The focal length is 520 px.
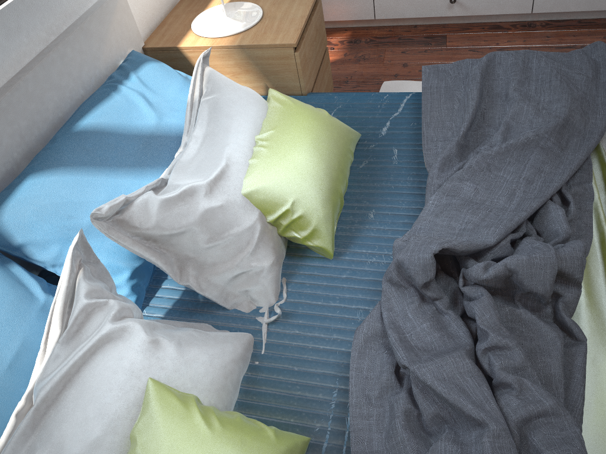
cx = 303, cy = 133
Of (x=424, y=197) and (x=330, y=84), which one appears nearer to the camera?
(x=424, y=197)

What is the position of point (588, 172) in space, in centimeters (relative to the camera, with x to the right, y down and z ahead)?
(70, 10, 127)

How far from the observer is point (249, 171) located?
130 centimetres

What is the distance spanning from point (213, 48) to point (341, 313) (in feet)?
3.48

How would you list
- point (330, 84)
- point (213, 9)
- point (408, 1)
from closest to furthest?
point (213, 9), point (330, 84), point (408, 1)

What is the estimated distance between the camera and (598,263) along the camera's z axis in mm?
1123

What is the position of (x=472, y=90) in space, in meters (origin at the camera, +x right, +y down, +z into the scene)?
(0.50, -0.13, 1.52)

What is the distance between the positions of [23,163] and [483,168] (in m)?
1.20

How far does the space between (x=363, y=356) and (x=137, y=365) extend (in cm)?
43

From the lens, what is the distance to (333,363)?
1.10 m

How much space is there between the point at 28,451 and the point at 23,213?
53cm

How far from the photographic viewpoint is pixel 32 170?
1280mm

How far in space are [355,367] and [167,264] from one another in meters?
0.47

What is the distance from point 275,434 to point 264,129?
29.5 inches

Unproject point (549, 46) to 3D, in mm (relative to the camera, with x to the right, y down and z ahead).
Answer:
(1158, -409, 2426)

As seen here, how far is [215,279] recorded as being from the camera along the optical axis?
47.8 inches

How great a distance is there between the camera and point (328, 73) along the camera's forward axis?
2.25 m

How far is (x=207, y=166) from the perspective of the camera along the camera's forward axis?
50.5 inches

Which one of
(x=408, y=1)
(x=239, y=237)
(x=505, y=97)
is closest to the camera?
(x=239, y=237)

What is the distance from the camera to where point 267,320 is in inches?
47.1

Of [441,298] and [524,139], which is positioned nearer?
[441,298]

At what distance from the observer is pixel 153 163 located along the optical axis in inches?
57.7

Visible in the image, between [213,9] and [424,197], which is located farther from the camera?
[213,9]
